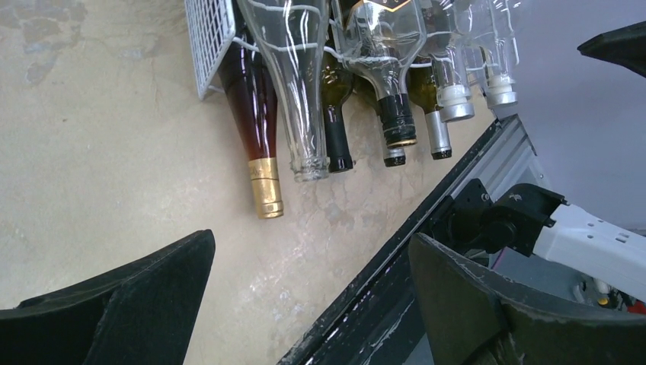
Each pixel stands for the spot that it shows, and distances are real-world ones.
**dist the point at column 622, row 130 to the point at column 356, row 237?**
499 millimetres

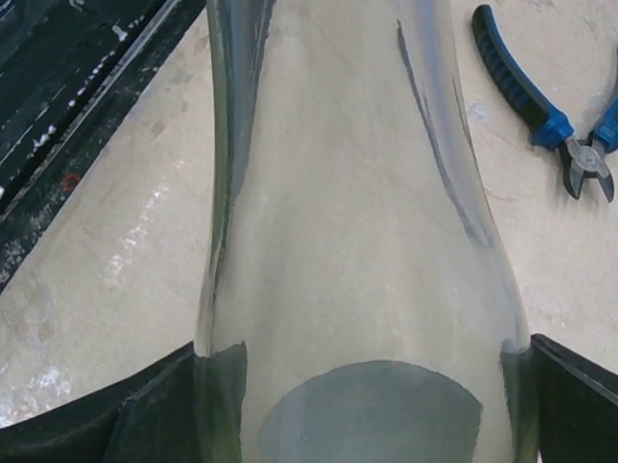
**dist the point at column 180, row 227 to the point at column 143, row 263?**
25 millimetres

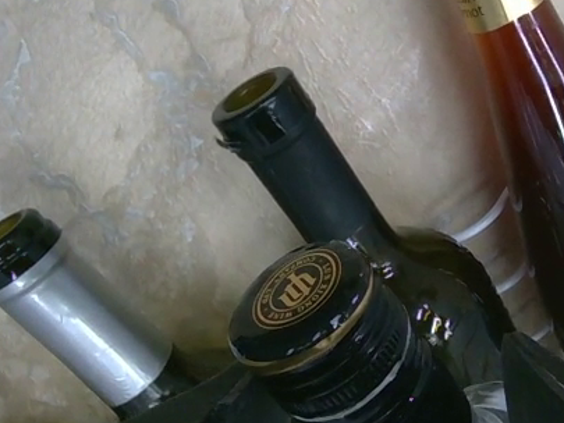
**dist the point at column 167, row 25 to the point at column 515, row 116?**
128 millimetres

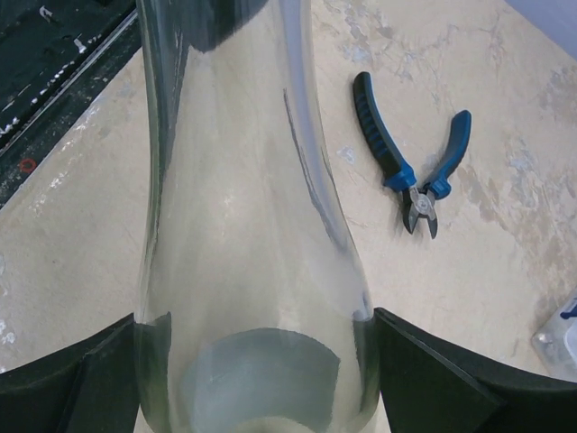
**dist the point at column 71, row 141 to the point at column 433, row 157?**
302 millimetres

